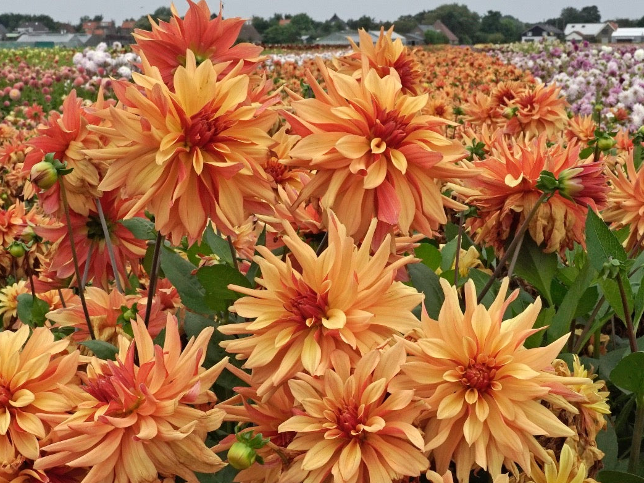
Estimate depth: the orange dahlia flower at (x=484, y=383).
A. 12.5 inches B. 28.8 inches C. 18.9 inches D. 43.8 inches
B

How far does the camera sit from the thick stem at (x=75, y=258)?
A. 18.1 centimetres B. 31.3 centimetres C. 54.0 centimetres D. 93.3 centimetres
D

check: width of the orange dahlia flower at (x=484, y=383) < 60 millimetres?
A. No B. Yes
A

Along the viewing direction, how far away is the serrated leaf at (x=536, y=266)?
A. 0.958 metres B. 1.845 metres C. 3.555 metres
A

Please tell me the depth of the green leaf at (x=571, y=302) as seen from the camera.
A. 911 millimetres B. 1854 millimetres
A

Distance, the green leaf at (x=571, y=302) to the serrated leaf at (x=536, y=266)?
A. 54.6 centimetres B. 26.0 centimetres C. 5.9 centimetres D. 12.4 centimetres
C

